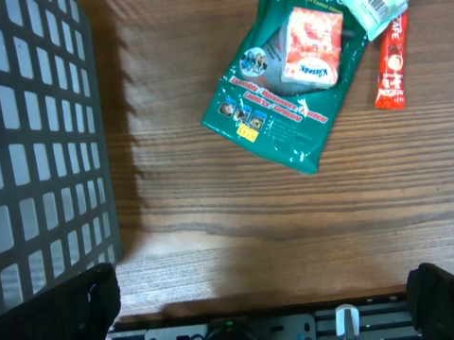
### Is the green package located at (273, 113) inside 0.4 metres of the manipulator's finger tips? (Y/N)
Y.

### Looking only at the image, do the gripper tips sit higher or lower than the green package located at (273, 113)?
Lower.

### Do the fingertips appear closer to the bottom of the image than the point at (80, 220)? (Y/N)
Y.

